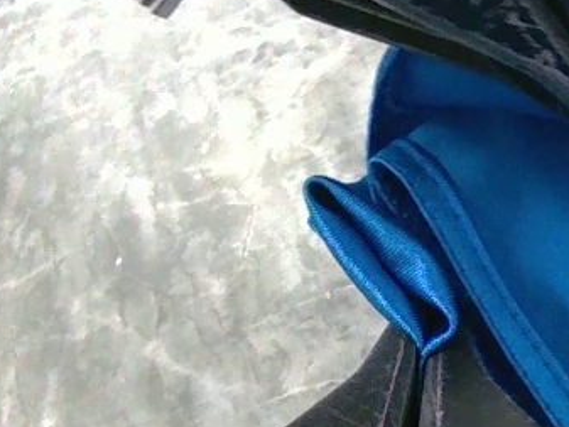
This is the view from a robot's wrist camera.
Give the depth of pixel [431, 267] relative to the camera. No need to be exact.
Roughly 14cm.
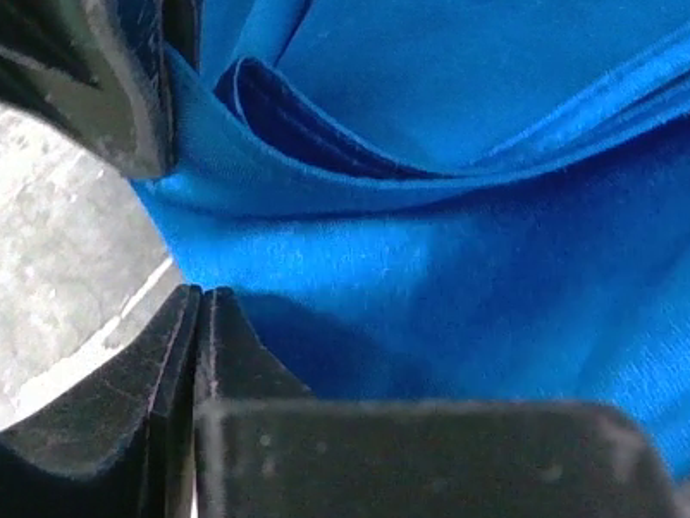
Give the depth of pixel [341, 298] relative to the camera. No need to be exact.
Roughly 15cm.
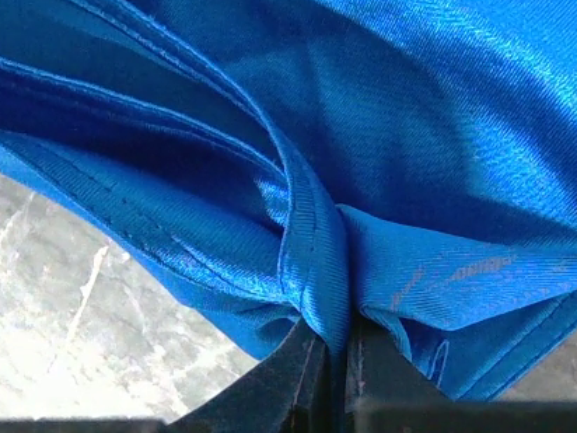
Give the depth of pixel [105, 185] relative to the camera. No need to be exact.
Roughly 15cm.
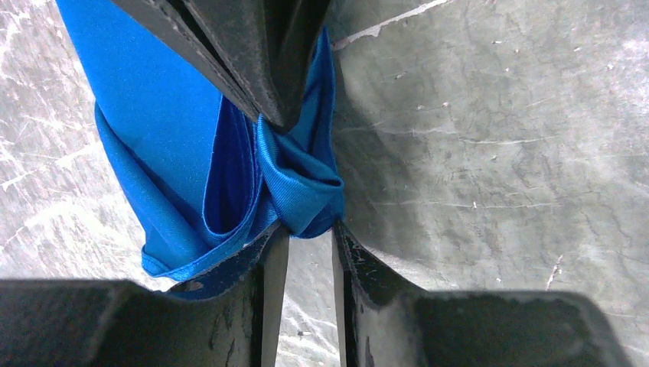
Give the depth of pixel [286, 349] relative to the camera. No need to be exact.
Roughly 20cm.
